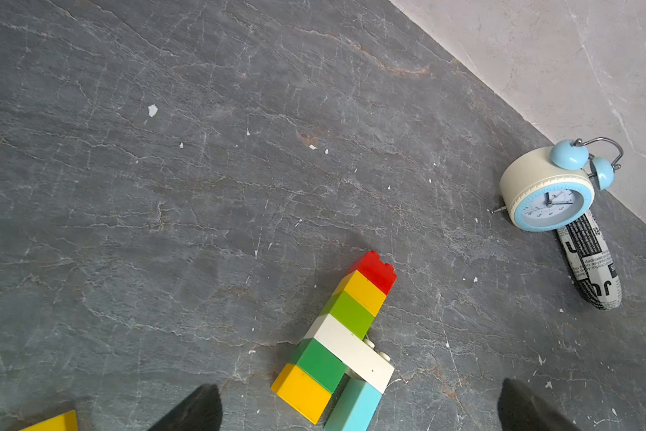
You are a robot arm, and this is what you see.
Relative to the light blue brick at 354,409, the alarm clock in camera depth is farther.
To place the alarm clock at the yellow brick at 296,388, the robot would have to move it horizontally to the left in the image.
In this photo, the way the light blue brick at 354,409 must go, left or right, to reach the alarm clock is right.
